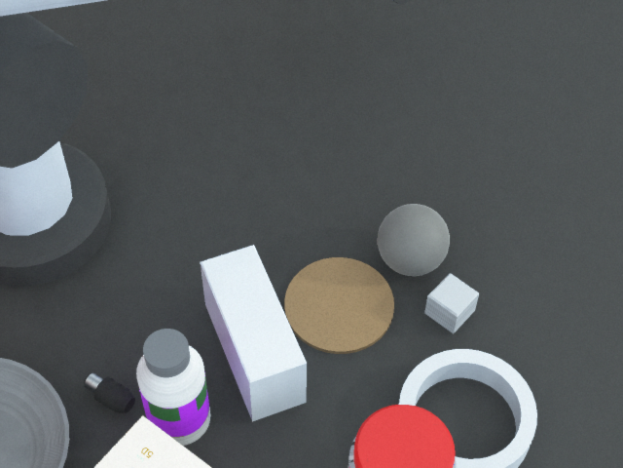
sensor-to-coaster located at (339, 305) distance	88.3 cm
estimated depth of the ball located at (413, 240)	86.1 cm
the bottle located at (173, 386) z distance from camera	75.4 cm
